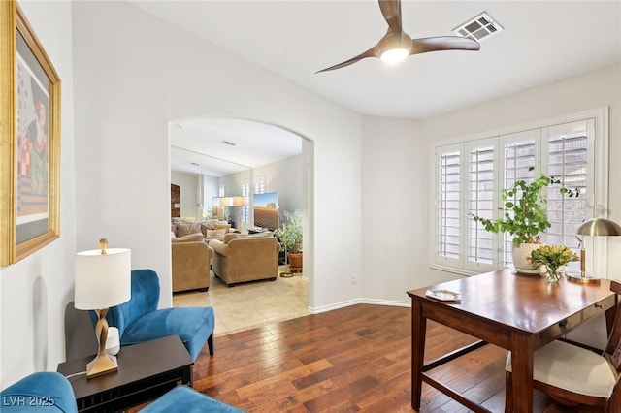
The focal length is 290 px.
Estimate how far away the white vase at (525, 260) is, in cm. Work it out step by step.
Edges: (514, 269), (544, 270)
Physical span ≈ 27.2 cm
Span in the image = √((544 − 514)² + (270 − 269)²) = 30 px
Depth = focal length × physical span / span in the image = 290 × 27.2 / 30 = 262.9 cm
